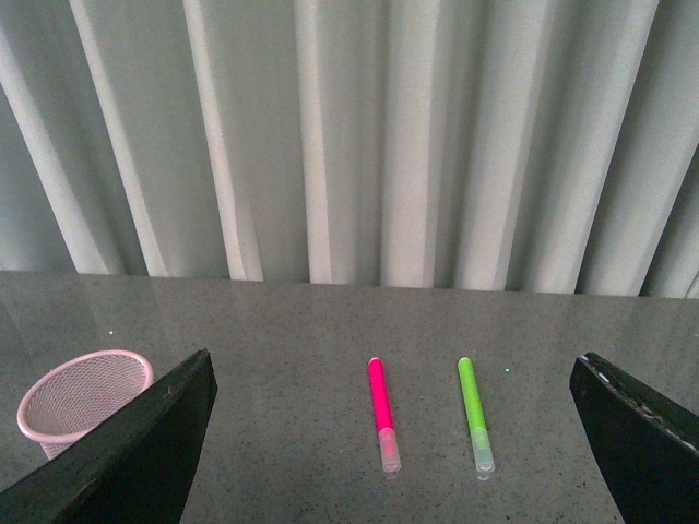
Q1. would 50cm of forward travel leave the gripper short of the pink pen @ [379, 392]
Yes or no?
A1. No.

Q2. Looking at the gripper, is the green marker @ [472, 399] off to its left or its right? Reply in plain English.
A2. With the gripper as reference, the green marker @ [472, 399] sits to the right.

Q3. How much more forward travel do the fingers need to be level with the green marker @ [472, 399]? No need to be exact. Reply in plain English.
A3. Along where the gripper points, the separation between its tips and the green marker @ [472, 399] is 23cm.

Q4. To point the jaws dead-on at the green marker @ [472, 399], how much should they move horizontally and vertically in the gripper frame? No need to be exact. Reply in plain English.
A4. To center the green marker @ [472, 399] on the tool axis, the gripper moves 11cm to the right and 26cm down.

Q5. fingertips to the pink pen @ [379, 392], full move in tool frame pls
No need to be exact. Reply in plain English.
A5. Measured from the fingertips in the gripper's frame, the pink pen @ [379, 392] lies 2cm to the right, 26cm down and 24cm forward.

